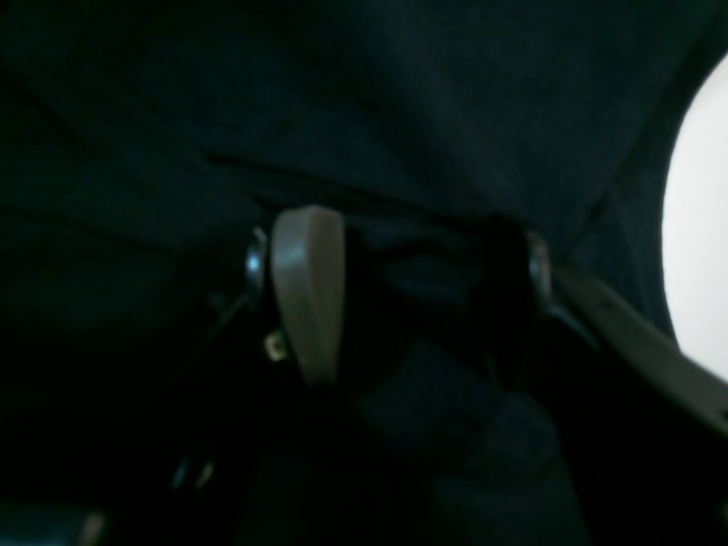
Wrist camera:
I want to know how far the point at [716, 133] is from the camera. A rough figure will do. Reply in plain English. Estimated at 12 centimeters.
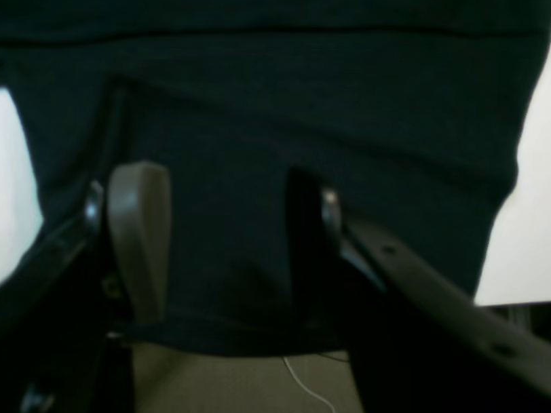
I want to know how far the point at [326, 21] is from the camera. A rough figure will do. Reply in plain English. Estimated at 17 centimeters.
